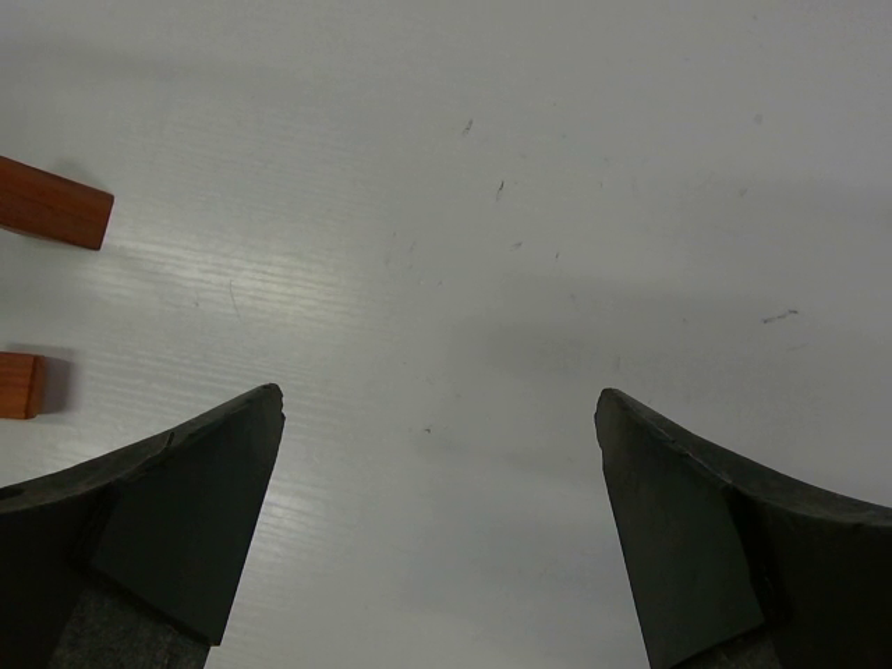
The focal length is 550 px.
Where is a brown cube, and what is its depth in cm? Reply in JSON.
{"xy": [22, 372], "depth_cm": 24.6}
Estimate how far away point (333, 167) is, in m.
0.272
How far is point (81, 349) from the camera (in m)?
0.265
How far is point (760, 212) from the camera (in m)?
0.269
